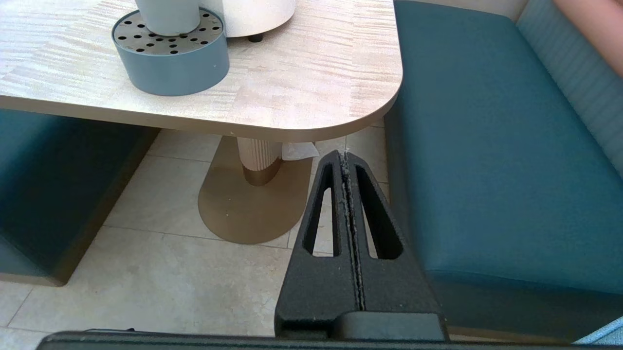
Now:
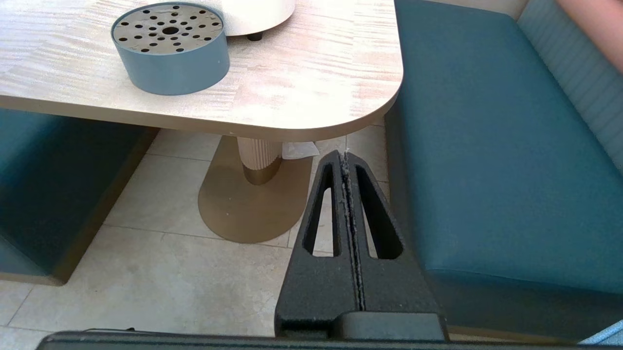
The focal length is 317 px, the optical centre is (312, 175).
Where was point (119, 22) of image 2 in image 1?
[121, 22]
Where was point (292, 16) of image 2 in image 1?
[292, 18]
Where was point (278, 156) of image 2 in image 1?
[278, 157]
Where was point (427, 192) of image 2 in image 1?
[427, 192]
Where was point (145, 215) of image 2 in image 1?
[145, 216]
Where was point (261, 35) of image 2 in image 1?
[261, 36]
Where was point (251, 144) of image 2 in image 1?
[251, 145]
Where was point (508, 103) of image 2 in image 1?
[507, 104]
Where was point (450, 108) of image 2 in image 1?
[449, 109]
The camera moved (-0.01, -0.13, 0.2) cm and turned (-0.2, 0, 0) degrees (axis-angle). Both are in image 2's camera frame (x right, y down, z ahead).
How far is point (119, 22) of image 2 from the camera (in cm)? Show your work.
In image 1: (121, 22)
Lens distortion: small
Without the rotation = (121, 22) rotated by (0.2, 0, 0) degrees = (121, 21)
Shift in x = 121 - 119 = 2 px, too small to triangulate
Depth ≈ 35.7 cm
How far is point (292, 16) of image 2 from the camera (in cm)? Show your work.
In image 1: (292, 18)
Lens distortion: small
Without the rotation = (292, 18) rotated by (0.2, 0, 0) degrees = (292, 17)
Shift in y = 17 - 16 = 1 px, too small to triangulate
Depth ≈ 49.4 cm
